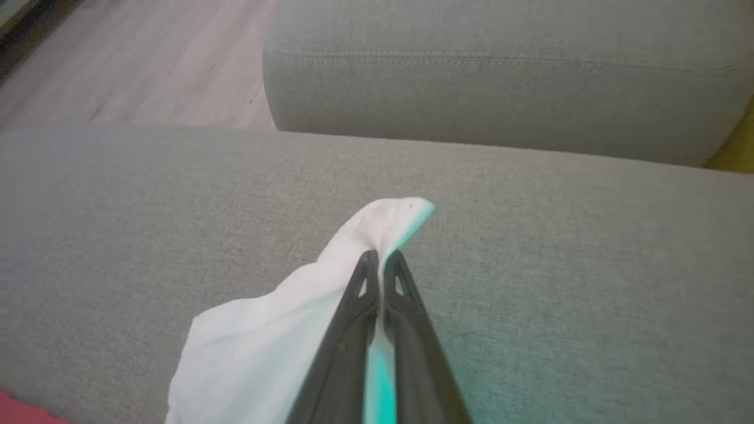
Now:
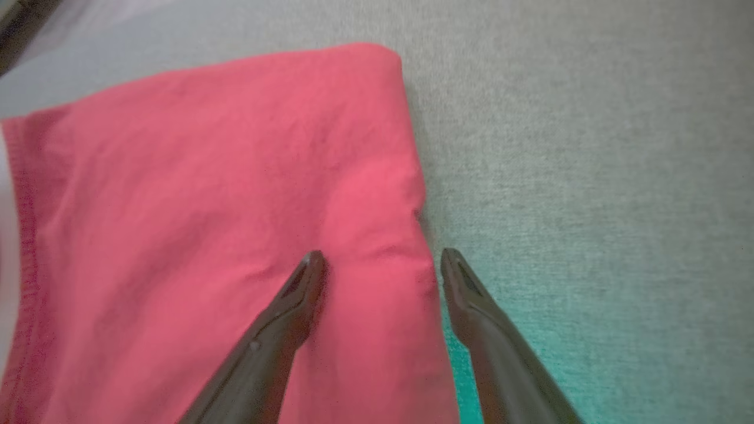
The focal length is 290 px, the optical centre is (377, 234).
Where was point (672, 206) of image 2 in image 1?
out of view
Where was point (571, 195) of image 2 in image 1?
out of view
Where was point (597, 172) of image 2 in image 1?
out of view
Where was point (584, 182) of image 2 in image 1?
out of view
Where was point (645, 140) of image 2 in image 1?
out of view
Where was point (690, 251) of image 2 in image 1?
out of view
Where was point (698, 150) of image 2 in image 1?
out of view
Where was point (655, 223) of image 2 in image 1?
out of view
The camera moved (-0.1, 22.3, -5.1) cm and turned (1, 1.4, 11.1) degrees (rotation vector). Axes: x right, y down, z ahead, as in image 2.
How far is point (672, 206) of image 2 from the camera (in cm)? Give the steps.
In image 1: out of view, so can't triangulate
Depth by eye: about 10.3 cm
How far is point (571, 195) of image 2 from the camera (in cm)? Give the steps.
In image 1: out of view, so can't triangulate
Depth by eye: about 11.3 cm
